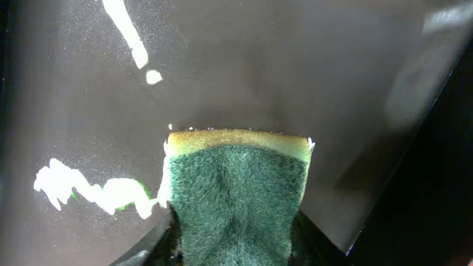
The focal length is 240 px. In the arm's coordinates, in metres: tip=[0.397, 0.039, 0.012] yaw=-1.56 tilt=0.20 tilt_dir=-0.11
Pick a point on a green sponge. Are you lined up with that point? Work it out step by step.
Green sponge: pixel (235, 169)
Spot straight below the gripper: (235, 218)
Error right in the image ≈ 0.000 m
Error up in the image ≈ 0.023 m
Image right, in the arm's axes = (cos(yaw), sin(yaw)) = (cos(-1.56), sin(-1.56)) = (0.011, -1.000)
Image up, in the arm's axes = (-sin(yaw), cos(yaw)) = (1.000, 0.011)
Move = error right × image right + error up × image up = 0.000 × (0.011, -1.000) + 0.023 × (1.000, 0.011) = (0.023, 0.000) m
Goal = tip + move = (0.397, 0.039) + (0.023, 0.000) = (0.420, 0.039) m
Length of the move = √(0.023² + 0.000²) = 0.023 m
Lined up (within 0.02 m)? 0.023 ≥ 0.02, so no
